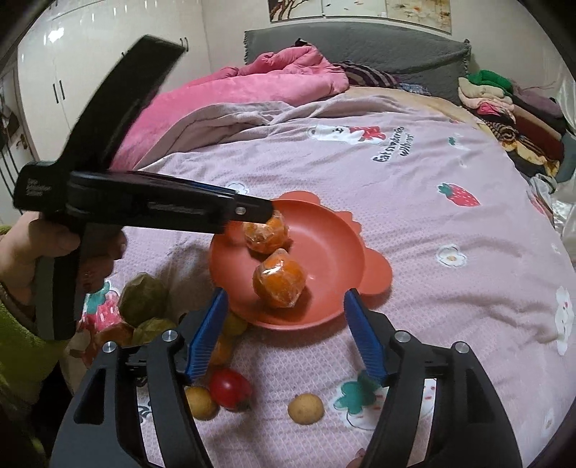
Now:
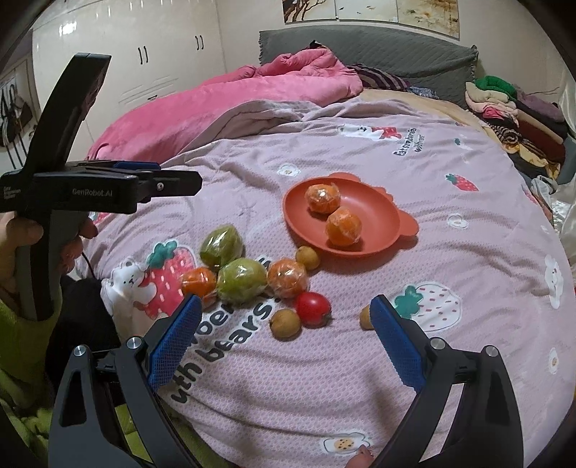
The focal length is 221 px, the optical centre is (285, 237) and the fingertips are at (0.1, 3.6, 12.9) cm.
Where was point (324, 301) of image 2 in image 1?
[242, 384]
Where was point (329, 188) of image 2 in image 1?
[271, 220]
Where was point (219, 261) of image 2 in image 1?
[131, 320]
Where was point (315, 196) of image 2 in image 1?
[251, 233]
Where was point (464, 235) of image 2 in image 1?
[459, 280]
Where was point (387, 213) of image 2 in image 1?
[349, 253]
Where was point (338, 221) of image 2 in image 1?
[265, 277]
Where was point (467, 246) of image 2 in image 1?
[461, 298]
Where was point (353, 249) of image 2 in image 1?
[289, 315]
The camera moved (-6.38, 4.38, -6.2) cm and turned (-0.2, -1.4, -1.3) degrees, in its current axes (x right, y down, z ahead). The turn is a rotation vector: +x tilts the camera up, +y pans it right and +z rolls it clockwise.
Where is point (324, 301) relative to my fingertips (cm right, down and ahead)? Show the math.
In image 1: (242, 384)
Lens distortion: too large to triangulate
Depth by eye ≈ 18.2 cm
Right of the camera ≈ 3.4 cm
Down from the camera ≈ 5.5 cm
Offset = (right, down, depth) - fingertips = (3.4, 5.5, 18.2) - (0.1, 3.6, 12.9) = (3.3, 1.9, 5.3) cm
Between the fingers? no
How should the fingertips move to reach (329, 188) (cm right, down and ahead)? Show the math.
In image 1: (271, 220)
Lens distortion: small
Corrected for the turn = (271, 220) rotated by (0.2, 1.4, 1.3) degrees = (277, 219)
Disparity in x = 277 - 329 = -52 px
Pixels from centre = 277 - 285 = -8 px
Depth = (focal length × move right - pixels from centre × move ahead) / disparity = (221 × (-6.38) - (-8) × (-6.2)) / (-52) = (-1409.98 - 49.6) / (-52) = -1459.58 / (-52) = 28.1 cm
Right of the camera ≈ 5.8 cm
Down from the camera ≈ -6.4 cm
Offset = (right, down, depth) - fingertips = (5.8, -6.4, 28.1) - (0.1, 3.6, 12.9) = (5.7, -10.0, 15.2) cm
Between the fingers? no
